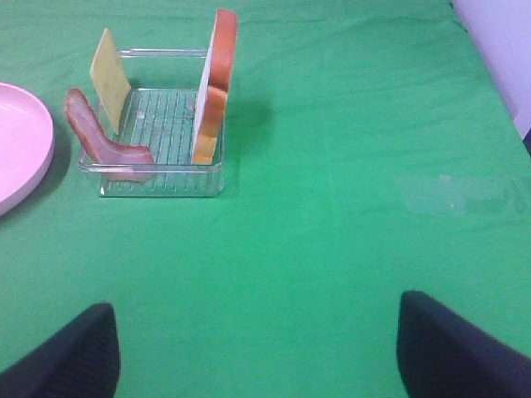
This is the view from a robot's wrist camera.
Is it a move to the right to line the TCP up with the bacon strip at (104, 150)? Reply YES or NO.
NO
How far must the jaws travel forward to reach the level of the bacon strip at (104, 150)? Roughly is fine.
Approx. 36 cm.
